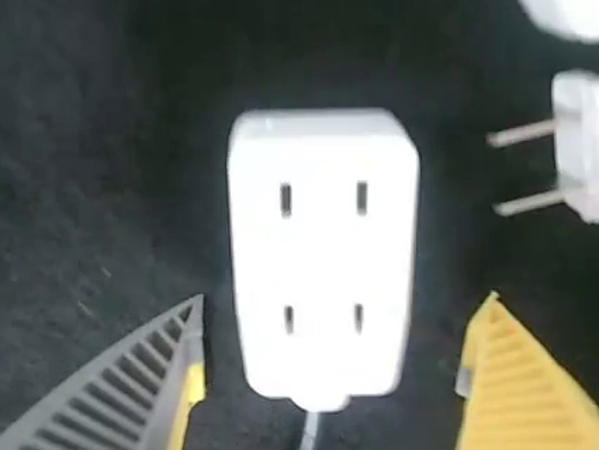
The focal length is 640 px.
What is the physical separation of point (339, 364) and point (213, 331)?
0.104ft

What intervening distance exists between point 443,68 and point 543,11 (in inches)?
0.77

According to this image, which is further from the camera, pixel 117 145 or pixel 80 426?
pixel 117 145

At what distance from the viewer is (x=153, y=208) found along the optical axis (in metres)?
0.122

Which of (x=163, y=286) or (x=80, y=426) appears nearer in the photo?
(x=80, y=426)

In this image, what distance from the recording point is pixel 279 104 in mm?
115

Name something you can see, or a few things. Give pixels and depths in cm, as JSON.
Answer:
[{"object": "white outlet socket", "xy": [324, 251], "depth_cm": 10.6}]

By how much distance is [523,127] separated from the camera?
0.119 m

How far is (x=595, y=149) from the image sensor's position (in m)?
0.109

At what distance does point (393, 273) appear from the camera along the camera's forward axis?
10.8cm

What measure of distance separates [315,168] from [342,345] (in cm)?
3.3

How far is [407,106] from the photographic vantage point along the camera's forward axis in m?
0.117

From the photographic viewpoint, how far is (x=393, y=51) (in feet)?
0.370

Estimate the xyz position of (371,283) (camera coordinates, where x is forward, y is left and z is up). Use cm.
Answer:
(10.9, -1.2, -1.0)

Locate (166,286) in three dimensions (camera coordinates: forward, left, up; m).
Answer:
(0.129, 0.027, -0.013)

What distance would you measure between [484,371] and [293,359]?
0.104ft

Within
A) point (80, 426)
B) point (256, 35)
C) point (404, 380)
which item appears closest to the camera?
point (80, 426)

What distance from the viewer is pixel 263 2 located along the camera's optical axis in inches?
4.26
